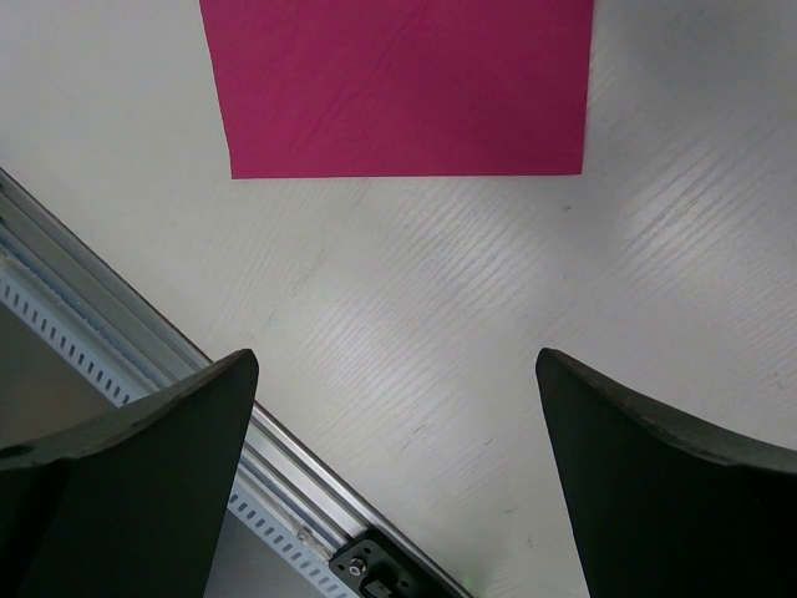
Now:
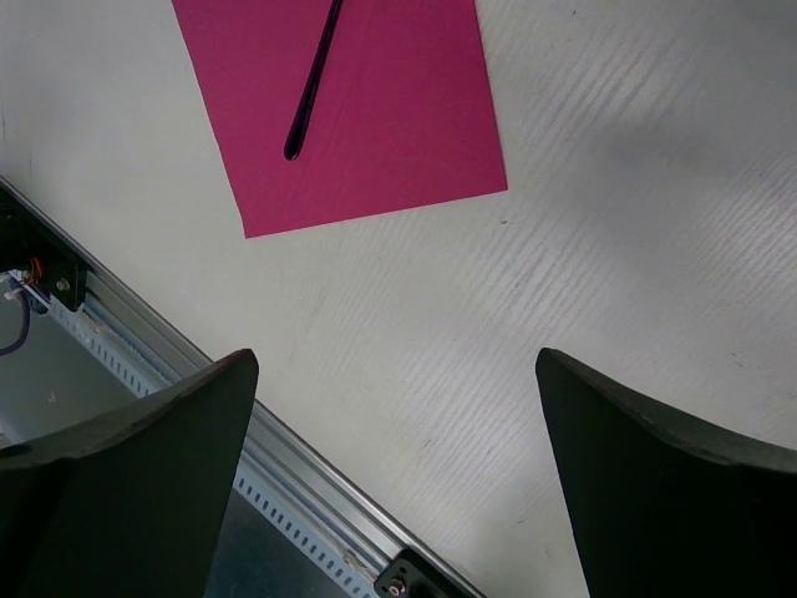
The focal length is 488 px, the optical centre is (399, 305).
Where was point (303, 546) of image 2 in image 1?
[248, 519]
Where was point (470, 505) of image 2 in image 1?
[455, 492]
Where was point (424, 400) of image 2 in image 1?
[426, 385]
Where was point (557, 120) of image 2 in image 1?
[659, 105]
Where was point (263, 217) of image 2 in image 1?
[260, 156]
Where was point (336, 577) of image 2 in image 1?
[284, 552]
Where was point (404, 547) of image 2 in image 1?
[368, 526]
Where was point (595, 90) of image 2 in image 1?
[713, 80]
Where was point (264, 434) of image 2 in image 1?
hidden
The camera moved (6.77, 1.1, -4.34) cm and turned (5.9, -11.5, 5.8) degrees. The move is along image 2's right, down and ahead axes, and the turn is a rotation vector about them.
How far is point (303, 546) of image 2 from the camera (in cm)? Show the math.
Match in image 1: (248, 519)
Lens distortion: small
Without the rotation = (248, 519) rotated by (-5.9, 11.5, -5.8) degrees = (370, 582)
Disparity in x = 370 - 303 = 67 px
Pixels from centre = 370 - 399 = -29 px
Depth = (focal length * move right - pixels from centre * move ahead) / disparity = (488 * 6.77 - (-29) * (-4.34)) / 67 = (3303.76 - 125.86) / 67 = 3177.9 / 67 = 47.4 cm
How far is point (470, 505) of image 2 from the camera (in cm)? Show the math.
Match in image 1: (455, 492)
Lens distortion: small
Without the rotation = (455, 492) rotated by (-5.9, 11.5, -5.8) degrees = (587, 551)
Disparity in x = 587 - 470 = 117 px
Pixels from centre = 587 - 399 = 188 px
Depth = (focal length * move right - pixels from centre * move ahead) / disparity = (488 * 6.77 - 188 * (-4.34)) / 117 = (3303.76 - (-815.92)) / 117 = 4119.68 / 117 = 35.2 cm
